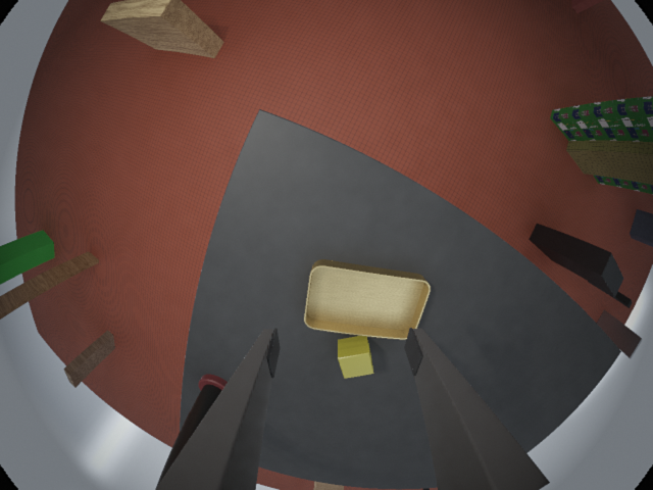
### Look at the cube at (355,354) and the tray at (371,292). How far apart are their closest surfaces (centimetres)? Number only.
1.5

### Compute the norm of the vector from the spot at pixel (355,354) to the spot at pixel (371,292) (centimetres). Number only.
10.5

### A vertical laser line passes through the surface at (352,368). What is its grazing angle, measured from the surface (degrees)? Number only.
90

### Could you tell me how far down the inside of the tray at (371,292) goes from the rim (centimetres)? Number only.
2.5

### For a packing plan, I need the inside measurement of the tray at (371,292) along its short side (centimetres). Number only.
10.7

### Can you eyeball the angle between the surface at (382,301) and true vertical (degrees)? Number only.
90

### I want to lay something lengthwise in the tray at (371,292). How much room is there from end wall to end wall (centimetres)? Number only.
18.1

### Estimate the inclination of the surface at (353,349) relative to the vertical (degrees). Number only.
0

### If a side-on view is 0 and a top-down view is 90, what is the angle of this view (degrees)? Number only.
73

